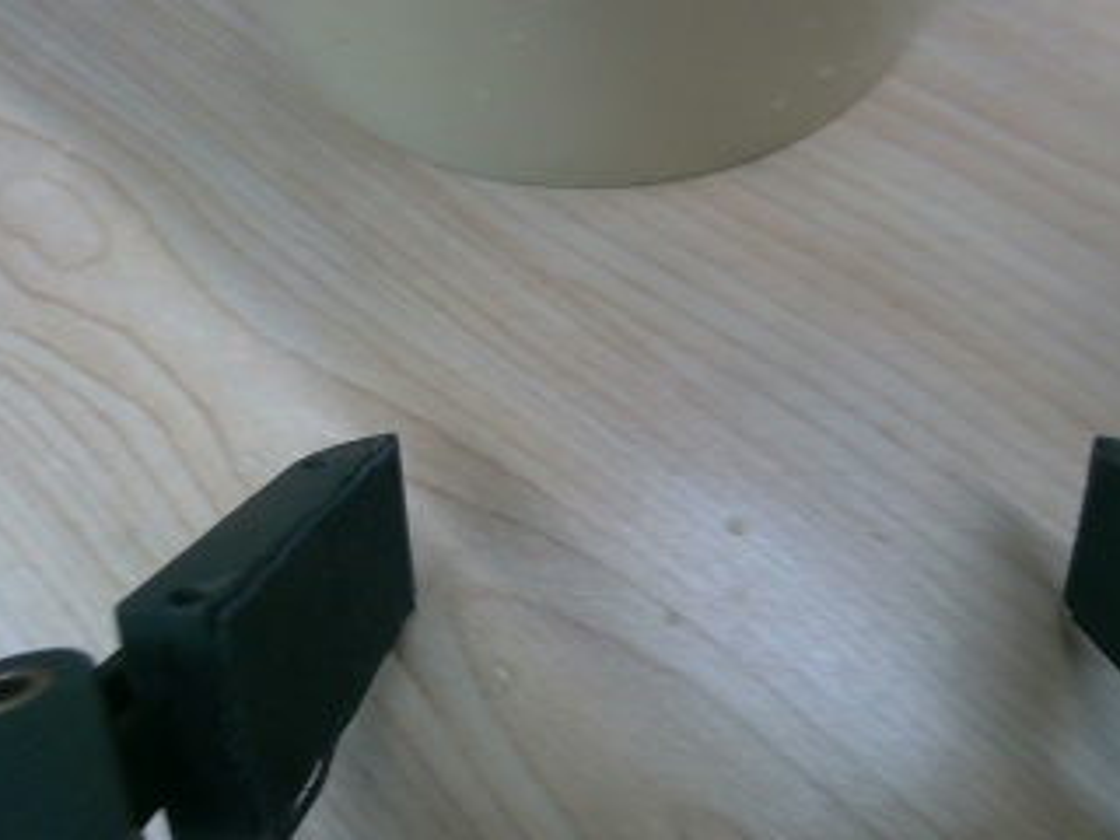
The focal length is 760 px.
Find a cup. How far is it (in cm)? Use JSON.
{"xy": [533, 92], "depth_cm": 11.1}
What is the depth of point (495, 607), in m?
0.101
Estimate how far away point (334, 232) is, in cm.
12.5
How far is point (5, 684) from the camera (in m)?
0.054
